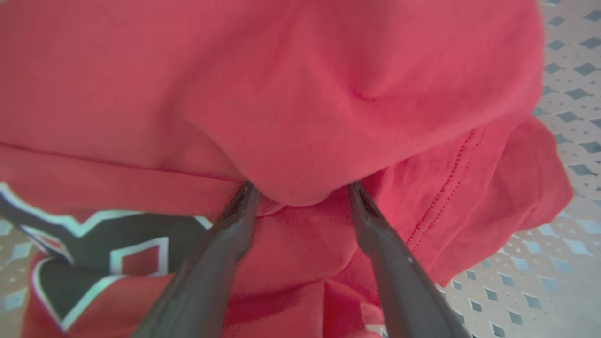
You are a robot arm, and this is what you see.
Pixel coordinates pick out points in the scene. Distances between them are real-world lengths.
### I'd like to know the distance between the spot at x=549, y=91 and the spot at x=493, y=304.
5 in.

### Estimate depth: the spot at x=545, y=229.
5 in.

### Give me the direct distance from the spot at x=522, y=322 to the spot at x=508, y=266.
1 in.

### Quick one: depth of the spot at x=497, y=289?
5 in.

